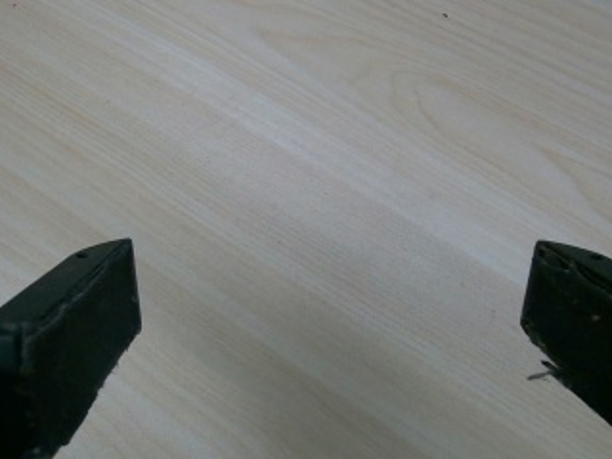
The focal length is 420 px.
> Does the camera see the spot at (58, 75) at a greater distance than the spot at (196, 284)? Return a boolean.
true
> What distance is the spot at (106, 46) from the camera at?
8.7 inches
> What's the camera's distance to the spot at (593, 282)?
2.9 inches
> I want the one farther from the camera, the spot at (259, 396) or the spot at (425, 119).
the spot at (425, 119)
